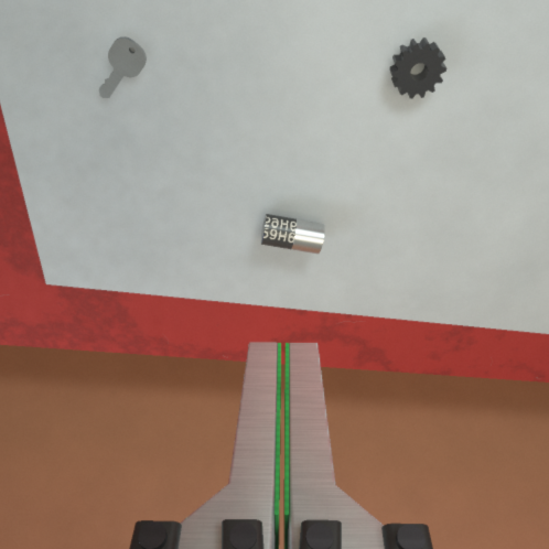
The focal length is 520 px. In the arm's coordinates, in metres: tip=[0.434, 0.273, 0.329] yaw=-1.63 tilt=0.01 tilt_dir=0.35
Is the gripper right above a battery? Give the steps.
Battery: at (292, 234)
Where the gripper would land: (287, 15)
Error right in the image ≈ 0.006 m
Error up in the image ≈ -0.155 m
Image right, in the arm's axes = (cos(yaw), sin(yaw)) = (cos(-1.63), sin(-1.63)) = (-0.059, -0.998)
Image up, in the arm's axes = (-sin(yaw), cos(yaw)) = (0.998, -0.059)
Move = error right × image right + error up × image up = 0.006 × (-0.059, -0.998) + (-0.155) × (0.998, -0.059) = (-0.155, 0.003) m
New position = tip + move = (0.434, 0.273) + (-0.155, 0.003) = (0.279, 0.276) m
Distance to move = √((-0.155)² + 0.003²) = 0.155 m
Lined up (within 0.02 m)? 0.155 ≥ 0.02, so no
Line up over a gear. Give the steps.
Gear: at (412, 58)
Where the gripper would land: (287, 15)
Error right in the image ≈ 0.082 m
Error up in the image ≈ -0.022 m
Image right, in the arm's axes = (cos(yaw), sin(yaw)) = (cos(-1.63), sin(-1.63)) = (-0.059, -0.998)
Image up, in the arm's axes = (-sin(yaw), cos(yaw)) = (0.998, -0.059)
Move = error right × image right + error up × image up = 0.082 × (-0.059, -0.998) + (-0.022) × (0.998, -0.059) = (-0.027, -0.081) m
New position = tip + move = (0.434, 0.273) + (-0.027, -0.081) = (0.407, 0.192) m
Distance to move = √((-0.027)² + (-0.081)²) = 0.085 m
Lined up before the move (within 0.02 m)? 0.085 ≥ 0.02, so no
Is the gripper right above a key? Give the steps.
Key: at (122, 64)
Where the gripper would land: (287, 15)
Error right in the image ≈ -0.111 m
Error up in the image ≈ -0.031 m
Image right, in the arm's axes = (cos(yaw), sin(yaw)) = (cos(-1.63), sin(-1.63)) = (-0.059, -0.998)
Image up, in the arm's axes = (-sin(yaw), cos(yaw)) = (0.998, -0.059)
Move = error right × image right + error up × image up = -0.111 × (-0.059, -0.998) + (-0.031) × (0.998, -0.059) = (-0.024, 0.113) m
New position = tip + move = (0.434, 0.273) + (-0.024, 0.113) = (0.410, 0.386) m
Distance to move = √((-0.024)² + 0.113²) = 0.116 m
Lined up (within 0.02 m)? 0.116 ≥ 0.02, so no
